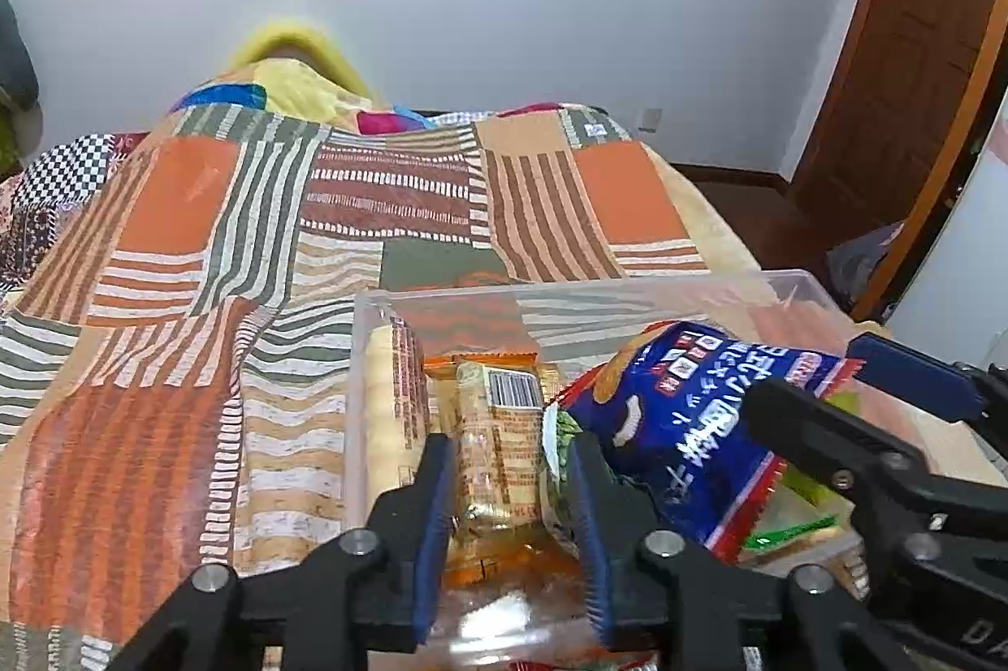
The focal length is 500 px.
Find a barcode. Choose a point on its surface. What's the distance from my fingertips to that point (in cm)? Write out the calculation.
Where the fingertips would meet: at (514, 453), depth ≈ 13.1 cm
Barcode: at (507, 388), depth ≈ 20.9 cm
Ahead = object depth - fingertip depth = 20.9 - 13.1 = 7.8 cm
Right of the fingertips ≈ -0.3 cm
Down from the fingertips ≈ -0.8 cm
Distance = √(ahead² + right² + down²) = √(7.8² + (-0.3)² + (-0.8)²) = 7.8 cm
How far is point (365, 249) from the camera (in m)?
0.457
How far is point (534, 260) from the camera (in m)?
0.481
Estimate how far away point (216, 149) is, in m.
0.495
